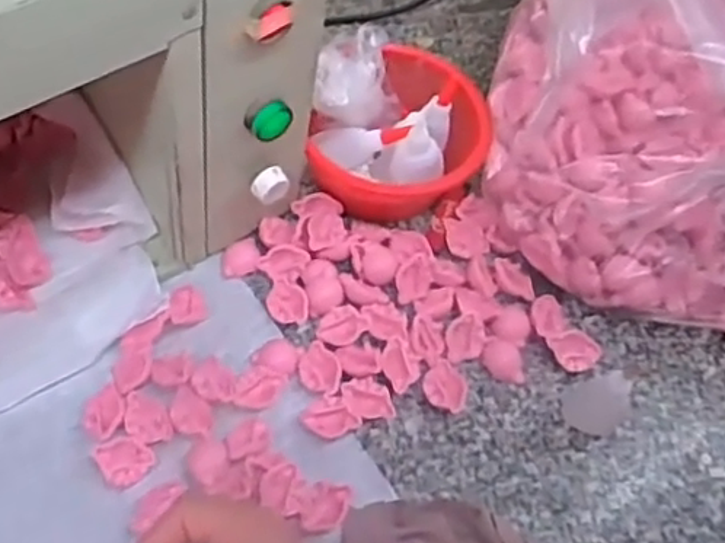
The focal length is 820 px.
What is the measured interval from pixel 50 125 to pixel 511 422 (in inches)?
15.69

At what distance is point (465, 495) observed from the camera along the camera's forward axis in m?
0.552

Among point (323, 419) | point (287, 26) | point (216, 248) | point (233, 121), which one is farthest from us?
point (216, 248)

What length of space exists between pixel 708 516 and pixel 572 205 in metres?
0.221

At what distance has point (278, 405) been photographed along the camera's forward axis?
548 millimetres

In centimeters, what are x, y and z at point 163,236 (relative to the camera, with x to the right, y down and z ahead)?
(-14.6, -2.6, 59.4)

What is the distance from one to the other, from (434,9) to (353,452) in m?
0.459

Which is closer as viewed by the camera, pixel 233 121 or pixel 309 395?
pixel 233 121

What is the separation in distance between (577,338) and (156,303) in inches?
11.81

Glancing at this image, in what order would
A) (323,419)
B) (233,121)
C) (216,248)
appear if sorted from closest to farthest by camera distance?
1. (233,121)
2. (323,419)
3. (216,248)

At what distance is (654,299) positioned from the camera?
2.015ft

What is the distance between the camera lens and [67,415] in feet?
1.739

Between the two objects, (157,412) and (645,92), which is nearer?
(157,412)

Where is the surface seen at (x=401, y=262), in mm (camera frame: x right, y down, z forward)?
(28, -7, 615)

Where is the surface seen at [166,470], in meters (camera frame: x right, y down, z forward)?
(-0.124, 0.126, 0.521)

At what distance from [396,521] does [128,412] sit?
0.598 feet

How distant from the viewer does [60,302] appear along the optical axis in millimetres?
559

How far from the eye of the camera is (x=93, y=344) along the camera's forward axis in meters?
0.555

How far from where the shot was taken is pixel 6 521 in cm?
48.9

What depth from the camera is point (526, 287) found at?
62.5 centimetres

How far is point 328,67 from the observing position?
600 mm

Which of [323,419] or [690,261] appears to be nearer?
[323,419]

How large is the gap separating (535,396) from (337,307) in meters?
0.150
